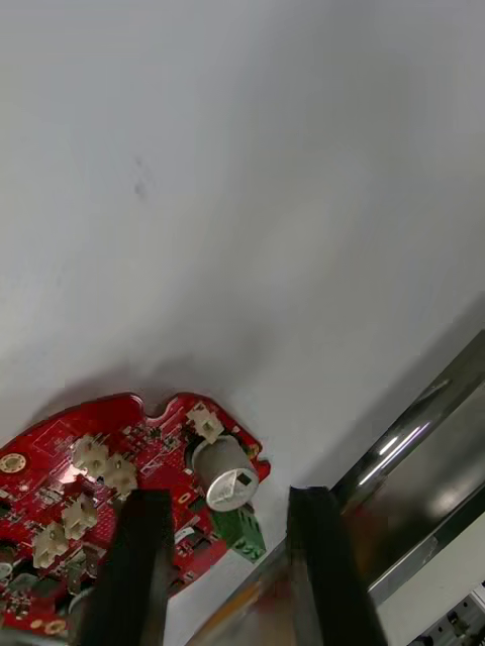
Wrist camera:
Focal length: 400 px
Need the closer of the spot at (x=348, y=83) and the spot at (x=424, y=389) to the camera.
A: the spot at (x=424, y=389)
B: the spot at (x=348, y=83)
B

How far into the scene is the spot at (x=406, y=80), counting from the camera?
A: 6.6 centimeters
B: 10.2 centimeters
B

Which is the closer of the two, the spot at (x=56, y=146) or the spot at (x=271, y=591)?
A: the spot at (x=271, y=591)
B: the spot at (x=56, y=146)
B

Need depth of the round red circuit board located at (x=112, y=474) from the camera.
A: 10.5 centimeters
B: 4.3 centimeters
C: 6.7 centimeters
A

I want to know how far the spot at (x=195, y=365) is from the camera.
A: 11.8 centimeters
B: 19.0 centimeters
A

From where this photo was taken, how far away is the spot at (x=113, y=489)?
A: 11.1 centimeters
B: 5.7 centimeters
A

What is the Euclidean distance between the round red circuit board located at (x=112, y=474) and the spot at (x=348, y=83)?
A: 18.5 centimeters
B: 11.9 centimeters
B

